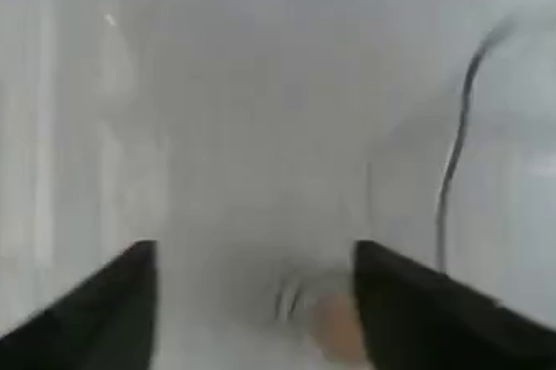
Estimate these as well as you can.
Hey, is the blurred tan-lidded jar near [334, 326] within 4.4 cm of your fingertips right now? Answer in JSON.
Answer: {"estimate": false}
